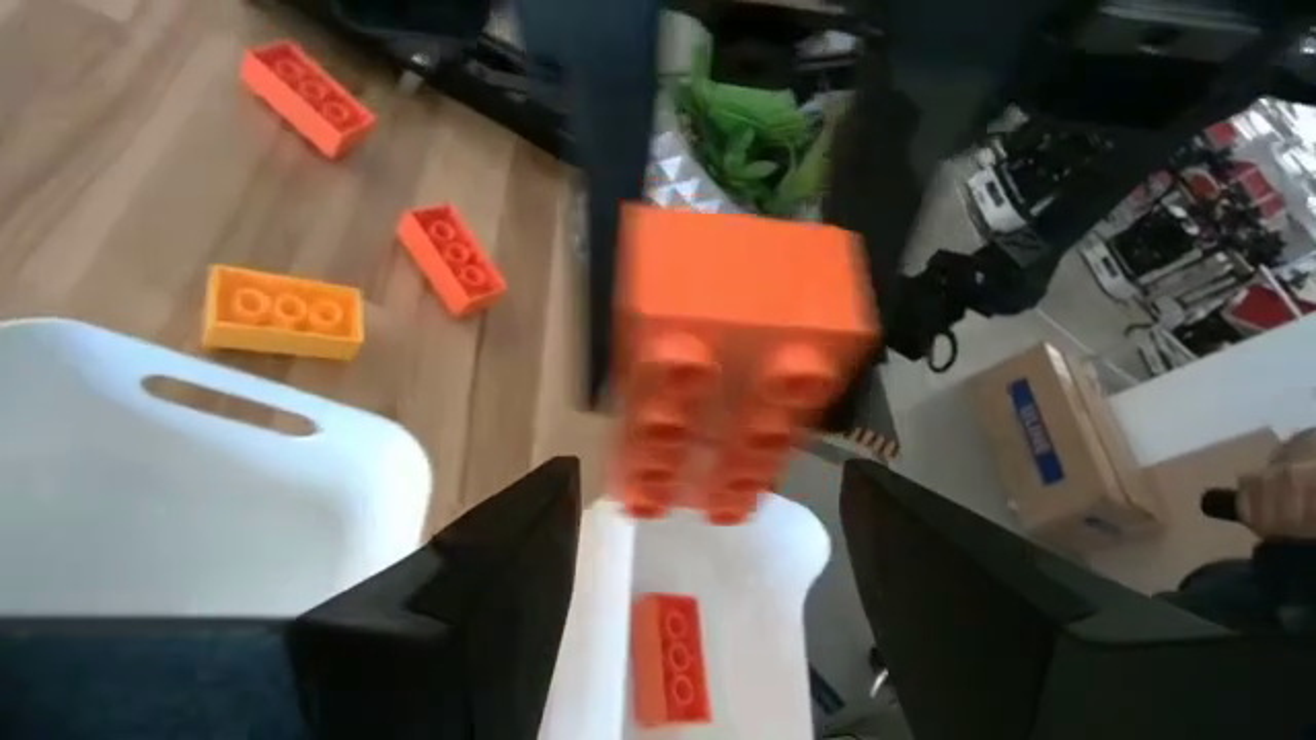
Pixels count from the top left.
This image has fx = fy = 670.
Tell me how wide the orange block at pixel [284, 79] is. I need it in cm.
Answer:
Around 3.7 centimeters, I'd say.
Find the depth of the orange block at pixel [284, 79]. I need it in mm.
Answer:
That's 370 millimeters.
